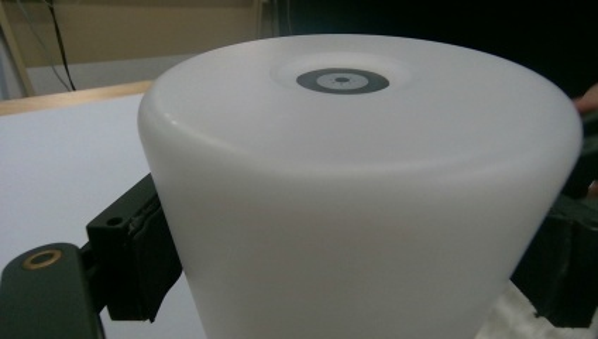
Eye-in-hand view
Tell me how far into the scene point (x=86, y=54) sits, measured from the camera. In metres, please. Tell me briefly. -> Roughly 1.32 m from the viewpoint.
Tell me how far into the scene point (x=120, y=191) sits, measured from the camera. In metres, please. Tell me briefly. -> Roughly 0.23 m from the viewpoint.
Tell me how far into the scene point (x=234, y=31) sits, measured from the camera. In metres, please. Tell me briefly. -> Roughly 1.73 m from the viewpoint.
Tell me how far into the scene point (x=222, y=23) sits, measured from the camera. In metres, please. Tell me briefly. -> Roughly 1.65 m from the viewpoint.
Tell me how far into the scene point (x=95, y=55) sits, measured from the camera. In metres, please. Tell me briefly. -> Roughly 1.35 m from the viewpoint.
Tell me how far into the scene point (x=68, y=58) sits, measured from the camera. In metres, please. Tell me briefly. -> Roughly 1.29 m from the viewpoint.
